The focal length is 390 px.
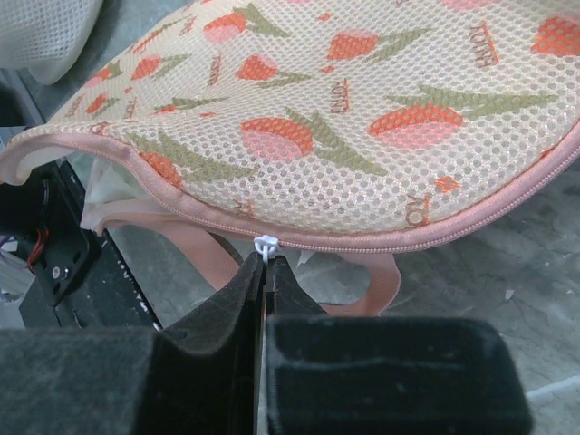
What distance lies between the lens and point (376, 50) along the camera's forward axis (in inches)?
6.27

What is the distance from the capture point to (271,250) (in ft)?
0.447

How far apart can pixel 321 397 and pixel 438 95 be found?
127 mm

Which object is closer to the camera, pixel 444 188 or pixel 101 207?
pixel 444 188

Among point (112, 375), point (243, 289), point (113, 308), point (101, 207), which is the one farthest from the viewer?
point (113, 308)

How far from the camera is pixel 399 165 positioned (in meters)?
0.124

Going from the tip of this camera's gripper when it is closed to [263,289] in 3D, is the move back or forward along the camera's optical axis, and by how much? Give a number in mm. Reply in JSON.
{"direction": "back", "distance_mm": 42}

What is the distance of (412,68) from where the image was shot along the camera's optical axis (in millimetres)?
145

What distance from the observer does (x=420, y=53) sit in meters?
0.148

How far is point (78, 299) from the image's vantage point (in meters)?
0.314

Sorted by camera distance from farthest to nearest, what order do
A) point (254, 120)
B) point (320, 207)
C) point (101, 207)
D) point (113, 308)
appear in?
point (113, 308) → point (101, 207) → point (254, 120) → point (320, 207)

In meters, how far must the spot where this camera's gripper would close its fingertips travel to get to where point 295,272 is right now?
0.072

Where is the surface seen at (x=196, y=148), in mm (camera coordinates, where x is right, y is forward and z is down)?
(-34, 141, -25)

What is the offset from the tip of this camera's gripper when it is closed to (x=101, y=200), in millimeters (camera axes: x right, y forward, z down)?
(-83, 40, -26)

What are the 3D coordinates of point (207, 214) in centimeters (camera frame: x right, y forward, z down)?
(-3.0, 14.1, -0.1)

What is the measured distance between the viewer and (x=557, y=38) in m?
0.121

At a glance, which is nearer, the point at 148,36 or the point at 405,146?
the point at 405,146

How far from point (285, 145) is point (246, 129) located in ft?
0.058

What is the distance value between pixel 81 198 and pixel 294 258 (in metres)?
0.221

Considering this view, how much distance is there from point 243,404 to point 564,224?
154 mm

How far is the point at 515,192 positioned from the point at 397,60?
6.9 cm

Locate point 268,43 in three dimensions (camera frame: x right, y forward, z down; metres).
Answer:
(-0.010, 0.190, -0.085)

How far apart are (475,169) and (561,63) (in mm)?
41

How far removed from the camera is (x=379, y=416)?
29mm

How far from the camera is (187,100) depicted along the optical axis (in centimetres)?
19.3

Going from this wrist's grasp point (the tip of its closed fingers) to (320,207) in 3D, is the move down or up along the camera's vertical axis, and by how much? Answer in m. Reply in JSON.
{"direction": "up", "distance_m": 0.021}

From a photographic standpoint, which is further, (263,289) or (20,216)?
(20,216)
